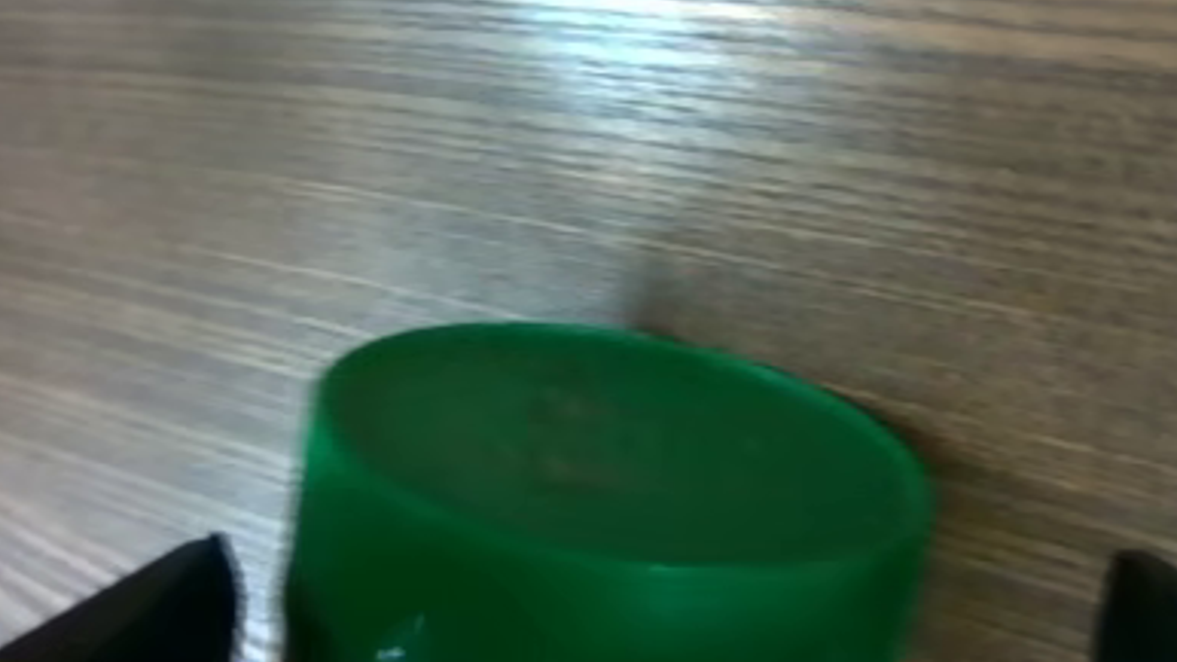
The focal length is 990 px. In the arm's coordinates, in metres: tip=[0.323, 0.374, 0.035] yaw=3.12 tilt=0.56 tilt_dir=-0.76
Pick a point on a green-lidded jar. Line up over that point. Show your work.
Green-lidded jar: at (617, 523)
Going straight down, the gripper lands at: (662, 591)
Gap right in the picture ≈ -0.001 m
Gap up in the picture ≈ 0.009 m
Picture right, in the arm's axes = (cos(yaw), sin(yaw)) = (cos(3.12), sin(3.12)) = (-1.000, 0.022)
Picture up, in the arm's axes = (-sin(yaw), cos(yaw)) = (-0.022, -1.000)
Move = gap right · picture right + gap up · picture up = -0.001 · (-1.000, 0.022) + 0.009 · (-0.022, -1.000) = (0.001, -0.009) m
Target = tip + move = (0.323, 0.374) + (0.001, -0.009) = (0.324, 0.365) m
Distance to move = √(0.001² + (-0.009)²) = 0.009 m
Already lined up (within 0.02 m)? 0.009 < 0.02, so yes
